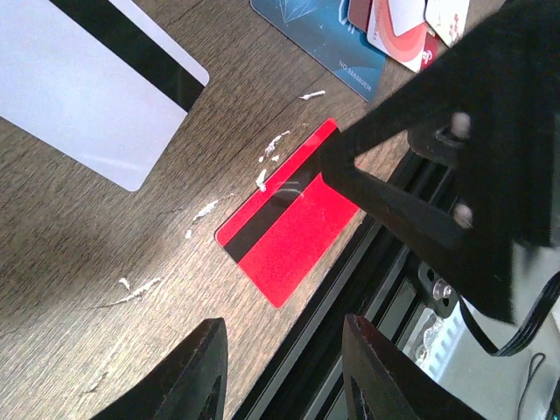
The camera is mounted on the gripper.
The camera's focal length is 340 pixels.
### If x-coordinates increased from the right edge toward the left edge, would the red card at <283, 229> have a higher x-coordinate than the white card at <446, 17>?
yes

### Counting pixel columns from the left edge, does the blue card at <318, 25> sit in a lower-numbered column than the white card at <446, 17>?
yes

